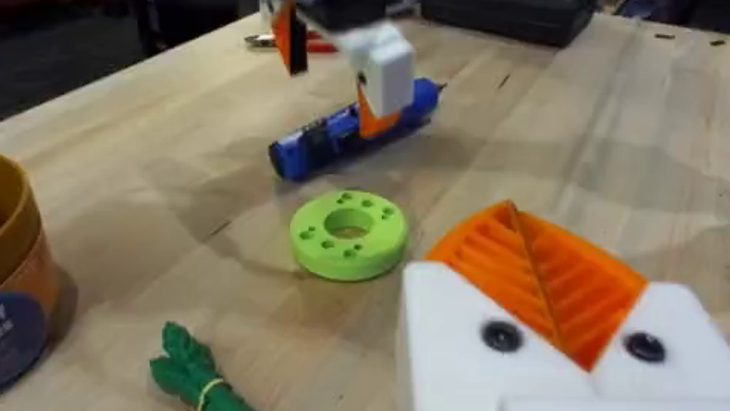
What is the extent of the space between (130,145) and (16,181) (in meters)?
0.210

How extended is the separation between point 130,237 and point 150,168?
99mm

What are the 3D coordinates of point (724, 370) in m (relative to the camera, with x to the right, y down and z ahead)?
(0.071, 0.033, 0.109)

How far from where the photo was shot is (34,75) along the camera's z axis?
2.855 m

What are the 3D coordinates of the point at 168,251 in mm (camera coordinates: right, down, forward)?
(-149, 35, 429)

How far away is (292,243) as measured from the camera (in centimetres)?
41.2

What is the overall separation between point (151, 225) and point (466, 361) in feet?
1.295

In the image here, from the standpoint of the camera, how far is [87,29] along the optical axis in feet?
11.152

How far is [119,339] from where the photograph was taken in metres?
0.361

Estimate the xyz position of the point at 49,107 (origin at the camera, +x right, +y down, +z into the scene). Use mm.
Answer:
(-345, -107, 617)

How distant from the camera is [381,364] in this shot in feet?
1.134

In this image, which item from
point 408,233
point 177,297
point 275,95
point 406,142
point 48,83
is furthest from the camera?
point 48,83

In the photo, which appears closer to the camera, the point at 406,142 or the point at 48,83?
the point at 406,142

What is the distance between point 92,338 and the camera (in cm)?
36.2

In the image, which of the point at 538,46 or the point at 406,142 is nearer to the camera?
the point at 406,142

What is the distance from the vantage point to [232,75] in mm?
688

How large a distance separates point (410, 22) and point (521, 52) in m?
0.187

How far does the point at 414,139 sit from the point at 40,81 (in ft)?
9.335

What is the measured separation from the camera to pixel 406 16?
2.879 ft

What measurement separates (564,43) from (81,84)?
103.94 inches

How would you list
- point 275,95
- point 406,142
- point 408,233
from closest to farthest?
point 408,233 → point 406,142 → point 275,95

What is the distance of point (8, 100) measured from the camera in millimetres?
2631

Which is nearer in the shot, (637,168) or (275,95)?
(637,168)
